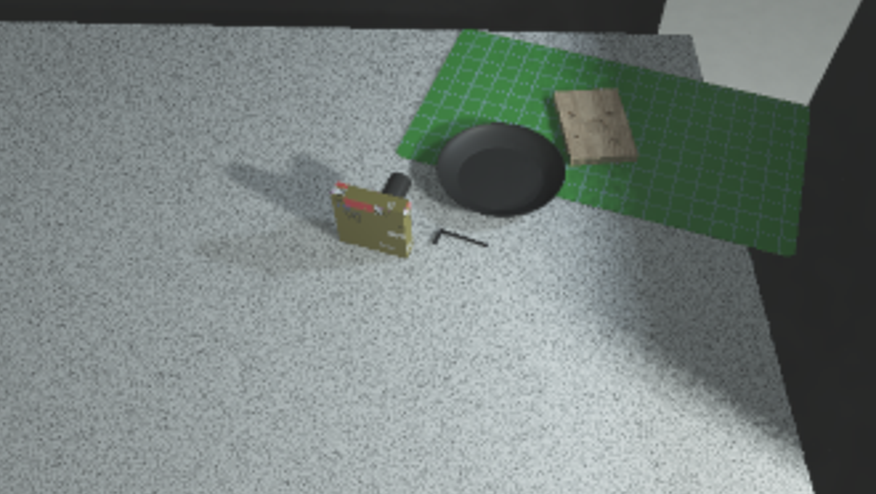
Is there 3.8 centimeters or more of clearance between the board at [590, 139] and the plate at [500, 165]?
no
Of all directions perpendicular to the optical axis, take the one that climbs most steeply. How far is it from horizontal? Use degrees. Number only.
39
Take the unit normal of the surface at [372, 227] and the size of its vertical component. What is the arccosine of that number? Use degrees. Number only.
90
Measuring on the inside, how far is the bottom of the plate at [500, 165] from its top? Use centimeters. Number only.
2.4
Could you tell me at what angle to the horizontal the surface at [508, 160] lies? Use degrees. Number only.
2
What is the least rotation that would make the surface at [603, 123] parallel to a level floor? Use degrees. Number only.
2
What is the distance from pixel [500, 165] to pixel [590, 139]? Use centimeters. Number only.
15.8
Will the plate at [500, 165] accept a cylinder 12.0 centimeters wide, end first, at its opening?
yes
